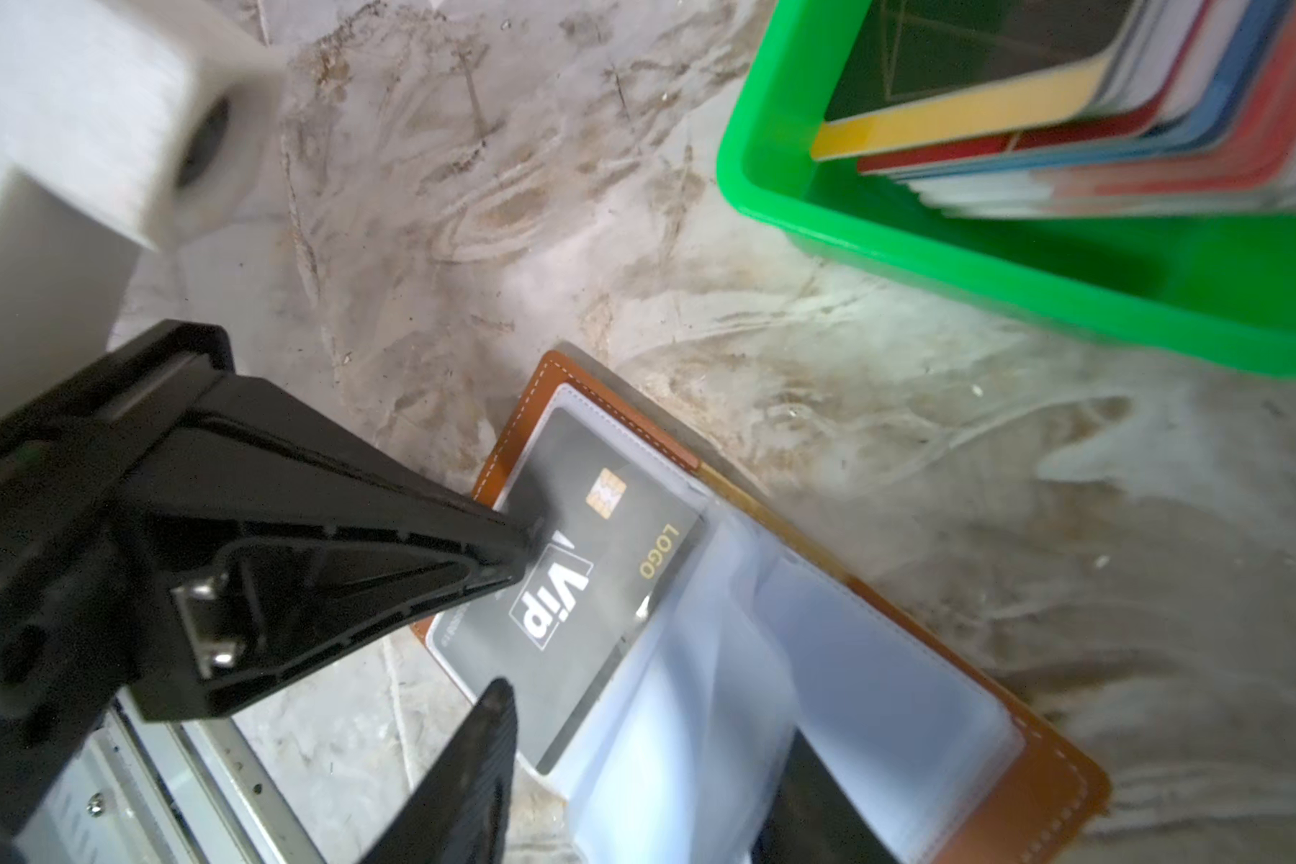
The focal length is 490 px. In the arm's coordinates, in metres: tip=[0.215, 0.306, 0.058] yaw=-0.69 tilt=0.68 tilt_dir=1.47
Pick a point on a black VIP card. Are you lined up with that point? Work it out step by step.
Black VIP card: at (549, 634)
Where the gripper would land if lowered vertically: (676, 657)
Offset right in the image ≈ -0.039 m
Offset up in the image ≈ -0.001 m
Image right, in the arm's axes = (cos(yaw), sin(yaw)) = (cos(-0.69), sin(-0.69)) = (0.771, -0.637)
Image up, in the arm's axes = (-sin(yaw), cos(yaw)) = (0.637, 0.771)
Move = offset right · image right + offset up · image up = -0.039 · (0.771, -0.637) + (-0.001) · (0.637, 0.771) = (-0.031, 0.024) m
New position = tip + move = (0.215, 0.306) + (-0.031, 0.024) = (0.184, 0.330) m
Distance to move = √((-0.031)² + 0.024²) = 0.039 m
Lined up (within 0.02 m)? 0.039 ≥ 0.02, so no
